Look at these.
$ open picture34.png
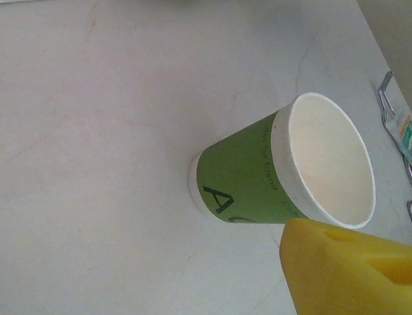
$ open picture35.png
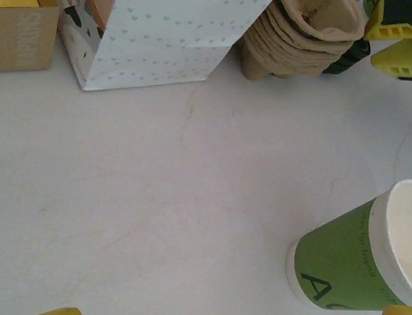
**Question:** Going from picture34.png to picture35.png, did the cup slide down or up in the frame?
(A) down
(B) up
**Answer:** (A) down

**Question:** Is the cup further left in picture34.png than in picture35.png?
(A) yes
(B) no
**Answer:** (A) yes

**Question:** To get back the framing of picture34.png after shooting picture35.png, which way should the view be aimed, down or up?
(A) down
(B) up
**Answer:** (A) down

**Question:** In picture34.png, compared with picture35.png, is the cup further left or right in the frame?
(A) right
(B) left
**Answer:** (B) left

